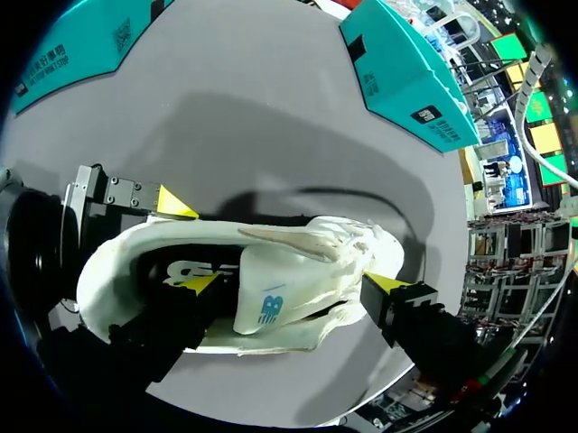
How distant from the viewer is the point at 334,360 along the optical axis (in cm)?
21.1

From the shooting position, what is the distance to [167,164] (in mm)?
154

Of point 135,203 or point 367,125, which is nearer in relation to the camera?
point 135,203

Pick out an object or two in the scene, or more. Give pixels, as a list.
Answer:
- white tongue (271,303)

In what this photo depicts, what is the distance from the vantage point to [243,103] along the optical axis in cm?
19.3

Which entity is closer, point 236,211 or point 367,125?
point 236,211

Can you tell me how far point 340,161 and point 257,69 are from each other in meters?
0.17

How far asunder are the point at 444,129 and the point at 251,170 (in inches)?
16.33

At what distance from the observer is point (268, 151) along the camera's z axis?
0.658 feet

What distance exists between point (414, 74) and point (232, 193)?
29.2cm

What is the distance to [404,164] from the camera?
0.31m

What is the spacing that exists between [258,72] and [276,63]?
38 millimetres

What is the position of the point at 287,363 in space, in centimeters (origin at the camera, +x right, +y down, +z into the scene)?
(-0.7, 19.7, 18.2)

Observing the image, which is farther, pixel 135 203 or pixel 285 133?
pixel 285 133

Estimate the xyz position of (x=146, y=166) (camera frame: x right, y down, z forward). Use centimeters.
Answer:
(-14.3, -4.0, 14.4)

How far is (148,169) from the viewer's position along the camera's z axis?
14.5 centimetres

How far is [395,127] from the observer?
31.6cm

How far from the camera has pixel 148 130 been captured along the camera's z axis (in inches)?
5.71
